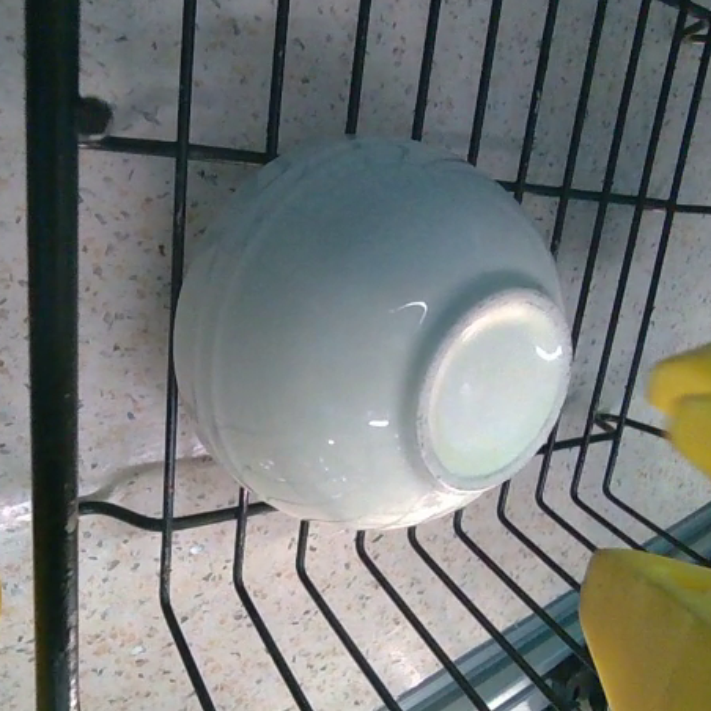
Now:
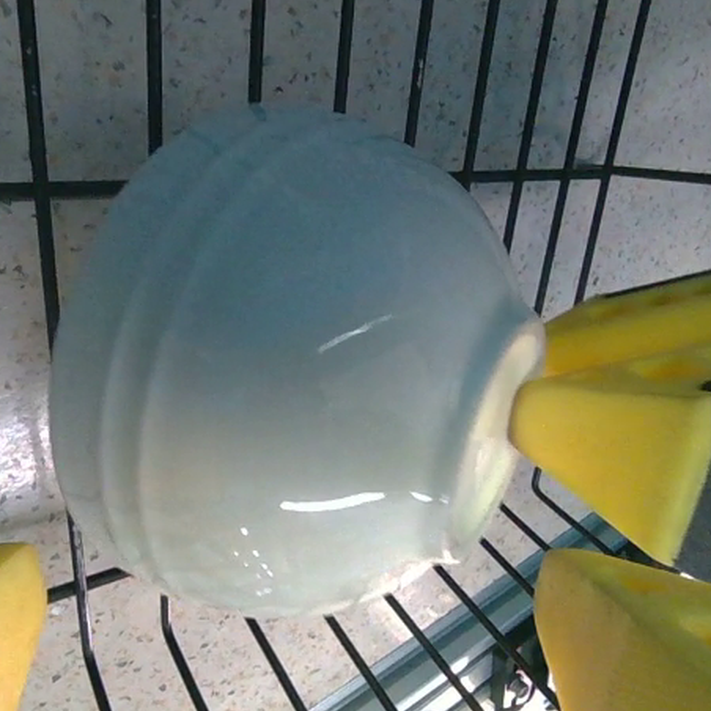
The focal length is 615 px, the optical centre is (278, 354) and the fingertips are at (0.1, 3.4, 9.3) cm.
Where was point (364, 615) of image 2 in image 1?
[441, 611]
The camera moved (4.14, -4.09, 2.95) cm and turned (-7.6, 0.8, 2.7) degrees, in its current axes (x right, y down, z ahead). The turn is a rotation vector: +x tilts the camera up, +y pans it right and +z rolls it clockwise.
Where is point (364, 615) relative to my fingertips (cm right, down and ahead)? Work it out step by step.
Same point in image 1: (441, 611)
Lens distortion: small
With the camera's turn undone = (441, 611) rotated by (7.6, -0.8, -2.7) degrees = (434, 512)
Disparity in y = 512 − 615 = -103 px
Pixels from centre = 512 − 354 = 158 px
Depth = (focal length × move down − pixels from centre × move ahead) / disparity = (615 × (-4.09) − 158 × 2.95) / (-103) = (-2515.35 − 466.1) / (-103) = -2981.45 / (-103) = 28.9 cm
Right of the camera = (x − centre x) × depth / focal length = (364 − 278) × 28.9 / 615 = 4.0 cm
Down from the camera = (y − centre y) × depth / focal length = (615 − 354) × 28.9 / 615 = 12.3 cm
Offset = (right, down, depth) − fingertips = (4.0, 12.3, 28.9) − (0.1, 3.4, 9.3) = (3.9, 8.9, 19.6) cm
Between the fingers? no
